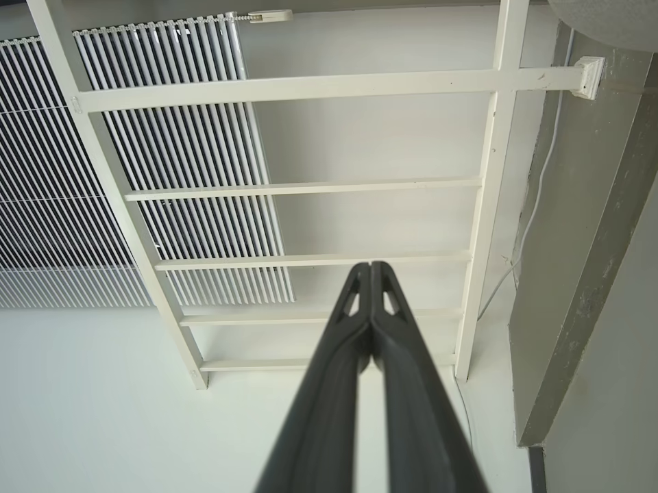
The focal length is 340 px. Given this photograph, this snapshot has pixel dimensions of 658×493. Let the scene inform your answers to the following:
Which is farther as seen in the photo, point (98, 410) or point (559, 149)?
point (98, 410)

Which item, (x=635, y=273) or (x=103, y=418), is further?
(x=103, y=418)

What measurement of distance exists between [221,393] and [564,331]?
1.029m

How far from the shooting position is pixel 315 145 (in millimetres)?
951

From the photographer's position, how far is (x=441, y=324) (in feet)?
3.439

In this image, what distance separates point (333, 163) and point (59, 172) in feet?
2.580

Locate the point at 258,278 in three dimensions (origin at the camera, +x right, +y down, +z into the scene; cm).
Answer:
(-20.2, 9.3, 100.2)

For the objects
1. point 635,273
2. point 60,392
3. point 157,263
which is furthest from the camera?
point 60,392

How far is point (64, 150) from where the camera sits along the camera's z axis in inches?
37.88

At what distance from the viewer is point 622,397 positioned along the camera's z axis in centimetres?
61.5

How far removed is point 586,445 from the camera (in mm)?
736

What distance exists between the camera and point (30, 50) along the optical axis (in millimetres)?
797

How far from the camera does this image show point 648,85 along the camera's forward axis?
1.473 ft

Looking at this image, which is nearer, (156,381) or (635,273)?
(635,273)

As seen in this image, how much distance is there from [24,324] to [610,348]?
1.867m

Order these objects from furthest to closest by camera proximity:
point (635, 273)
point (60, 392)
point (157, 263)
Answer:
point (60, 392)
point (157, 263)
point (635, 273)

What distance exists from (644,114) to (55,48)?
1.038m

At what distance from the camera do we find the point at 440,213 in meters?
1.006

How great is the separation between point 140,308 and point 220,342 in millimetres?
354

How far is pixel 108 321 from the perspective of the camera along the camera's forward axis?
127.7cm

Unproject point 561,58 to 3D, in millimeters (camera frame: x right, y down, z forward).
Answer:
(515, -419, 684)

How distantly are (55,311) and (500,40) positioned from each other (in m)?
1.646

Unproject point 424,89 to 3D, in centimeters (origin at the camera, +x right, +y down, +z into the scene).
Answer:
(18.1, -29.9, 61.9)
